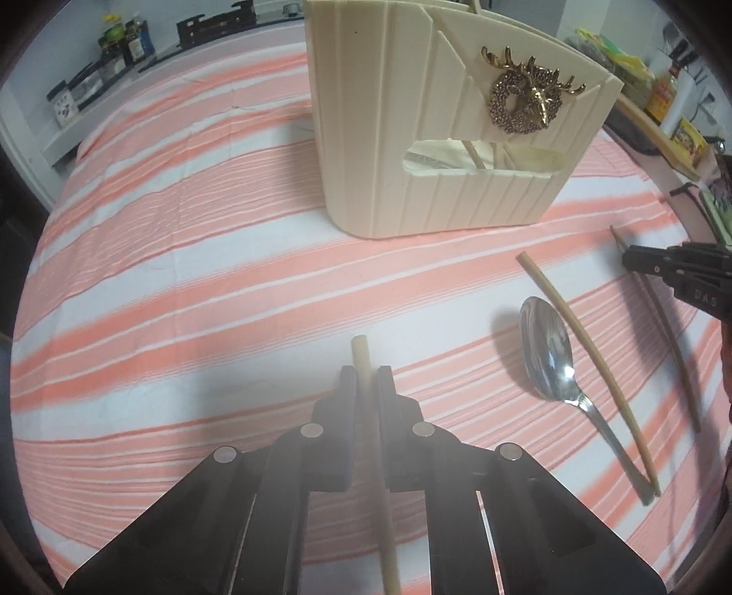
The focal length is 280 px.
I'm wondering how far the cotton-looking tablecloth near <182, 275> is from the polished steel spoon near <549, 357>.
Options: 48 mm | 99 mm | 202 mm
202 mm
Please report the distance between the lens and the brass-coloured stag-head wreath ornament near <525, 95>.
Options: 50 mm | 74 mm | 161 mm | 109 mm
74 mm
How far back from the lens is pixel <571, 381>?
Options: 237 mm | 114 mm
114 mm
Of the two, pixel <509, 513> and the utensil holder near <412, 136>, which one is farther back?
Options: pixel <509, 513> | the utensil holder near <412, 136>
the utensil holder near <412, 136>
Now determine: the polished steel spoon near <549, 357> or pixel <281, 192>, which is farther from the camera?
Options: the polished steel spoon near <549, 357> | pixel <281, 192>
pixel <281, 192>
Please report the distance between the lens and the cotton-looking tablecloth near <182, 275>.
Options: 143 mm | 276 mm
143 mm
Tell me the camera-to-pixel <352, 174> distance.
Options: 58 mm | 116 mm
116 mm
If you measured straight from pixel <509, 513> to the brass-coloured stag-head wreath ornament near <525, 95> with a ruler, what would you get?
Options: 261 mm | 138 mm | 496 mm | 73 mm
138 mm
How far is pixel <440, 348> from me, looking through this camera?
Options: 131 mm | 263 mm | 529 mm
131 mm
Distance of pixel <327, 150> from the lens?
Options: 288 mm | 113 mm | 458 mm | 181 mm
113 mm
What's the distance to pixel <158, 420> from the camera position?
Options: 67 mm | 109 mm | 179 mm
109 mm
